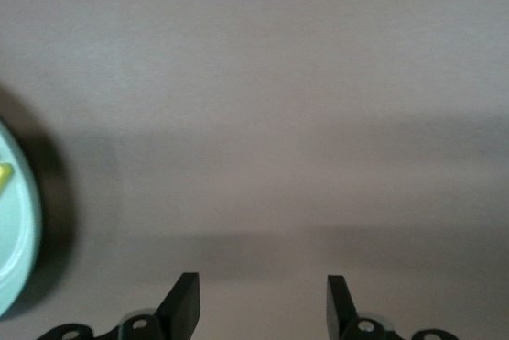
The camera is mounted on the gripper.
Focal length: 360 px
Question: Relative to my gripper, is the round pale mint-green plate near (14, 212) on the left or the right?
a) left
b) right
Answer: a)

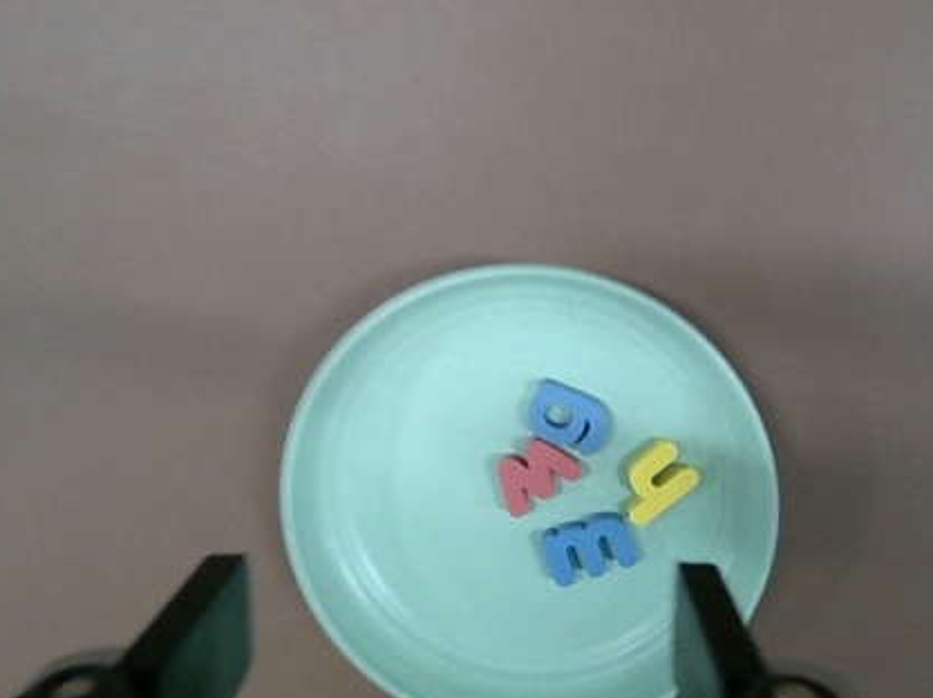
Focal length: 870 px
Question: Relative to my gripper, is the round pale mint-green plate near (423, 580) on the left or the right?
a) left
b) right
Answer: a)

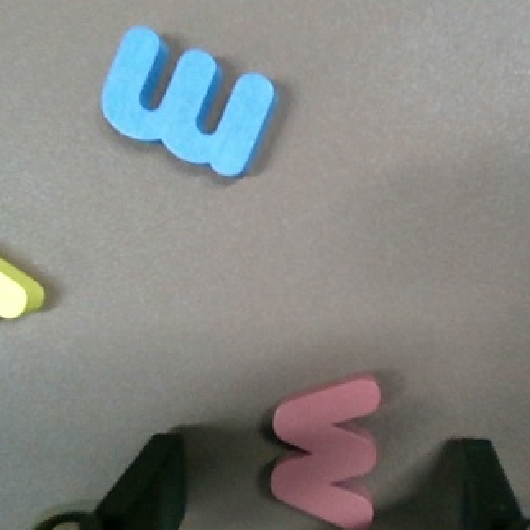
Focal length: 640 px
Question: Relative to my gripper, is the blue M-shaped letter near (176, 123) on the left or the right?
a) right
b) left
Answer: b)

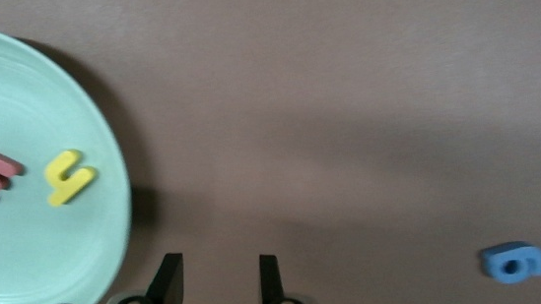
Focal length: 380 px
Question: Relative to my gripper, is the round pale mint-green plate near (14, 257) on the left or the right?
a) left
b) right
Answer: a)

